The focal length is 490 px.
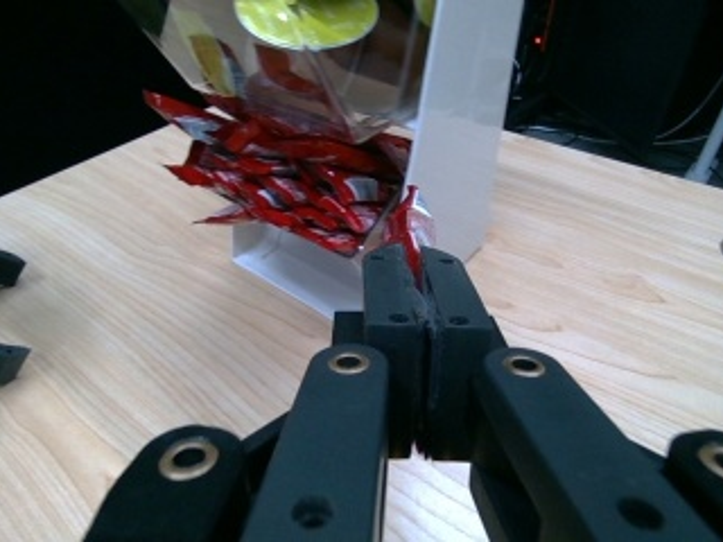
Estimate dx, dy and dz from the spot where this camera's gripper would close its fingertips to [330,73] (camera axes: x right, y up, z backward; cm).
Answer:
(-2.2, 8.0, -7.1)

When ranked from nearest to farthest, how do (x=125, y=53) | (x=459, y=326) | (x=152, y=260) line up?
(x=459, y=326), (x=152, y=260), (x=125, y=53)

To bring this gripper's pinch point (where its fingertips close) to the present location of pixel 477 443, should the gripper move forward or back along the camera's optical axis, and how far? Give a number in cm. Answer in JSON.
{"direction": "back", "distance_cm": 3.4}

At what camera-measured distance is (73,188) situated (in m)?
0.452

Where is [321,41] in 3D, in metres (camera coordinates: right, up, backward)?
(-0.014, 0.082, -0.176)

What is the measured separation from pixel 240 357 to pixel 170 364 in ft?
0.136

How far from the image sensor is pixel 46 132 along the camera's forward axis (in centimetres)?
88.2

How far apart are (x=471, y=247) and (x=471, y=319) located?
274 mm

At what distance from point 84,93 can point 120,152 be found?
1.750ft

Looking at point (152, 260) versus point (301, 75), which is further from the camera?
point (152, 260)

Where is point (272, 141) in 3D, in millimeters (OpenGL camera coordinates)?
(-44, 64, -243)

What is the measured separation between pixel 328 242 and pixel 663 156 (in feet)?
5.898

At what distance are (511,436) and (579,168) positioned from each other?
43.9 centimetres

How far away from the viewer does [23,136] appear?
85.8cm

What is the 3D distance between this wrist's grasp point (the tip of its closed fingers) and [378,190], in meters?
0.150

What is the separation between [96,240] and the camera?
38.9cm

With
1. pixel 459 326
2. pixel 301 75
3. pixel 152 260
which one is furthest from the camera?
pixel 152 260

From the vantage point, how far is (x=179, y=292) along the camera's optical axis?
0.340m

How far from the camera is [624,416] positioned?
25.3 centimetres

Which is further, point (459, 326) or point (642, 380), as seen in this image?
point (642, 380)

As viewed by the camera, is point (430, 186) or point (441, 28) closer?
point (441, 28)

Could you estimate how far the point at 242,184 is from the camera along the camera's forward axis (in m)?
0.259

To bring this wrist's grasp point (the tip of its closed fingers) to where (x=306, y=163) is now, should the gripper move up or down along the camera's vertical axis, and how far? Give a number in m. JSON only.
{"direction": "up", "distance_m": 0.060}

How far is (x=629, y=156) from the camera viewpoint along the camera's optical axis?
161.0cm

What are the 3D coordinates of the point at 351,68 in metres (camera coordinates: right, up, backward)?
(-0.004, 0.079, -0.190)

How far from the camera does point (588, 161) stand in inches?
17.91

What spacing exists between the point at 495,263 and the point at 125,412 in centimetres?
25.3
